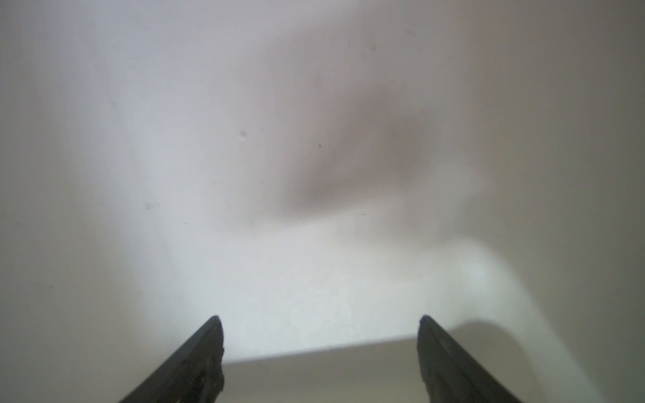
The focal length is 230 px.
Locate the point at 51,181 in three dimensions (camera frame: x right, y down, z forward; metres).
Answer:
(-0.191, -0.012, 0.160)

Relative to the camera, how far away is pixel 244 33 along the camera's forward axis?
0.418 ft

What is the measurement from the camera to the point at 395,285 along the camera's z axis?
0.449ft

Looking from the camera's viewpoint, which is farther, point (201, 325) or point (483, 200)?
point (201, 325)

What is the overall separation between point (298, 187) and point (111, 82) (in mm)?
131

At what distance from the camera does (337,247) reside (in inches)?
5.48

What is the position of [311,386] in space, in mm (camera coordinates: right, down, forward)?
(-6, 120, 156)

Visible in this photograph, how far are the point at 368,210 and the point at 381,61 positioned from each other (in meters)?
0.075

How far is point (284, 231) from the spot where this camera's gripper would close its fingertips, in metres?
0.062

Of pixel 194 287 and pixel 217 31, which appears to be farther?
pixel 194 287

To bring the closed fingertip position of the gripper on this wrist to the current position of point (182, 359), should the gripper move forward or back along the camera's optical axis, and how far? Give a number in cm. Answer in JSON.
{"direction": "back", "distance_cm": 2.5}

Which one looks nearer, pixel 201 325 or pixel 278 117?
pixel 278 117

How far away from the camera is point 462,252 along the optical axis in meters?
0.126

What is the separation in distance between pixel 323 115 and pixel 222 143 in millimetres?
63

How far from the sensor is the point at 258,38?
0.416ft

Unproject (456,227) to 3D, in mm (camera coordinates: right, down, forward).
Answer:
(75, 14, 125)

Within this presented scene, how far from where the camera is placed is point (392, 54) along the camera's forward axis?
11.7cm

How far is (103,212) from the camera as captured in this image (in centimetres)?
15.8

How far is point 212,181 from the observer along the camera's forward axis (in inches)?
5.63

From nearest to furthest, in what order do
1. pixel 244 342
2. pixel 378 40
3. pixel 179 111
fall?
pixel 378 40 → pixel 179 111 → pixel 244 342

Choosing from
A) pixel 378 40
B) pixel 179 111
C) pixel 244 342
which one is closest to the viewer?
pixel 378 40

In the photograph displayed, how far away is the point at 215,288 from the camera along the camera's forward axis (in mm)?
155

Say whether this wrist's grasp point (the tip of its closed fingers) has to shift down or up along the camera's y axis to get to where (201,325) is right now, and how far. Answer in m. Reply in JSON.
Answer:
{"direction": "down", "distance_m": 0.033}

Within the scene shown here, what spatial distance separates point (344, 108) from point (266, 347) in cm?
15.5

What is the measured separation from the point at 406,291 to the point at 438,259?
2.6 cm

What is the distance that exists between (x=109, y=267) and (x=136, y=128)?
99 mm

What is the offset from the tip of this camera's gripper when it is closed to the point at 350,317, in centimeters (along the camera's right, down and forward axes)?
(1.9, 2.0, 5.0)
